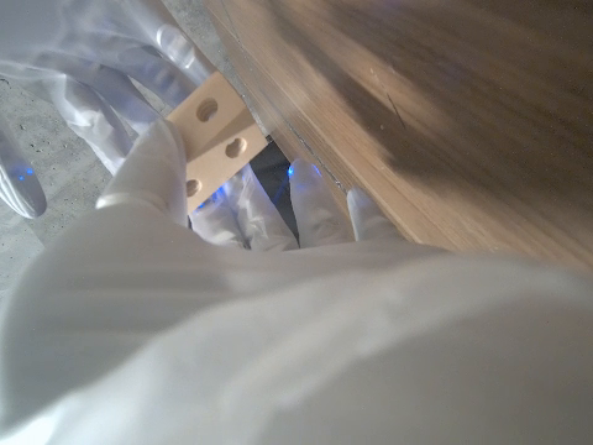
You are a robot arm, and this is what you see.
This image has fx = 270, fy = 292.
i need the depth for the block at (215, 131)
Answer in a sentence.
The distance between the camera and the block at (215, 131) comes out to 11.2cm.

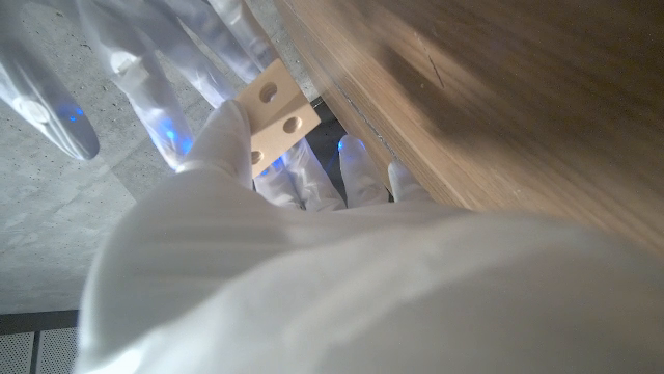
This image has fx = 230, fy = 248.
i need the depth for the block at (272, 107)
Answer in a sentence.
The distance between the camera and the block at (272, 107) comes out to 11.8cm.

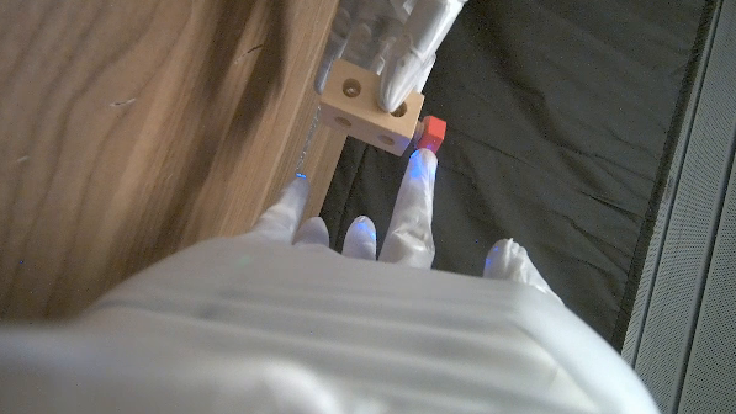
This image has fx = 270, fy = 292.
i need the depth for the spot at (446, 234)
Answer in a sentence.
The distance between the camera and the spot at (446, 234) comes out to 66.5cm.

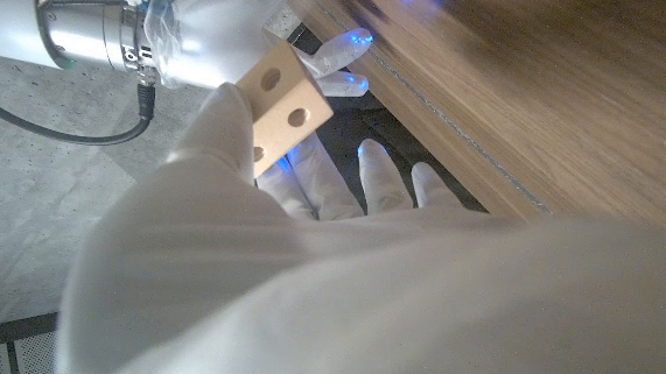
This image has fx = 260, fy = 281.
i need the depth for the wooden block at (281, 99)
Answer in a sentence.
The distance between the camera and the wooden block at (281, 99) comes out to 11.3cm.

